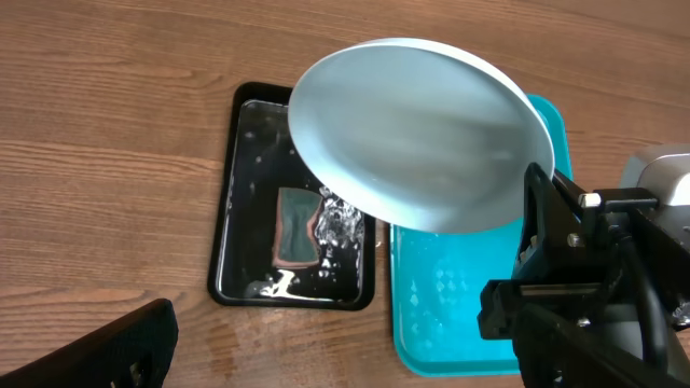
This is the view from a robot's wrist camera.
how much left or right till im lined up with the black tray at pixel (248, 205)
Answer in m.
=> 0.119 metres to the left, approximately.
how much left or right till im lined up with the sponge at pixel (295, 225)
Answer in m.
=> 0.062 metres to the left, approximately.
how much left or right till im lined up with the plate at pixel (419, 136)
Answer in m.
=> 0.053 metres to the right, approximately.
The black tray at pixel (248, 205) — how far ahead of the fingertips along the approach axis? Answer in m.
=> 0.306 metres ahead.
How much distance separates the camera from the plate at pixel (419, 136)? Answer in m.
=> It's about 0.251 metres away.
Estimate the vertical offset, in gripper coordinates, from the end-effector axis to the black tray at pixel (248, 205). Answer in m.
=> Move 0.127 metres down.
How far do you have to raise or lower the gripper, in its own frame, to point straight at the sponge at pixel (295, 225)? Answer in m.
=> It's 0.152 metres down.
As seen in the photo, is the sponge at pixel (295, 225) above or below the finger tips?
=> The sponge at pixel (295, 225) appears above the finger tips in the photo.
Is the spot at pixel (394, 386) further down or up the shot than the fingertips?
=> The spot at pixel (394, 386) is further down in the shot.
